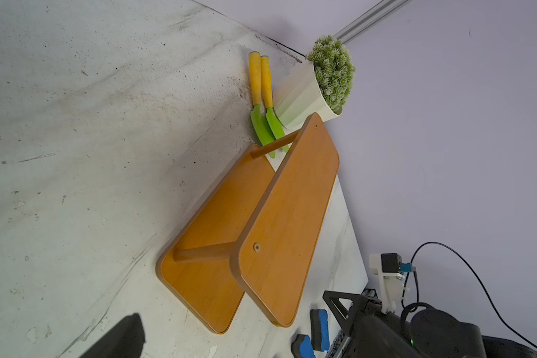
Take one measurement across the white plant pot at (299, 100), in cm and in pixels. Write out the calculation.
Actual size ≈ 11.3 cm
Edges: (275, 111), (319, 89)
Apparent size = √((319 − 275)² + (111 − 89)²) = 49 px
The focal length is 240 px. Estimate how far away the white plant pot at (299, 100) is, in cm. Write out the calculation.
Distance from the camera = focal length × actual size ÷ apparent size = 240 × 11.3 ÷ 49 = 55.3 cm
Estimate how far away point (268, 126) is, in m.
0.528
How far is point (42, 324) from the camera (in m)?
0.214
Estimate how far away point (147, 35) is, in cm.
36.2
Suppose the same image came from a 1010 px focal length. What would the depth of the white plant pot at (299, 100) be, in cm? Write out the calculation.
Distance from the camera = focal length × actual size ÷ apparent size = 1010 × 11.3 ÷ 49 = 232.9 cm
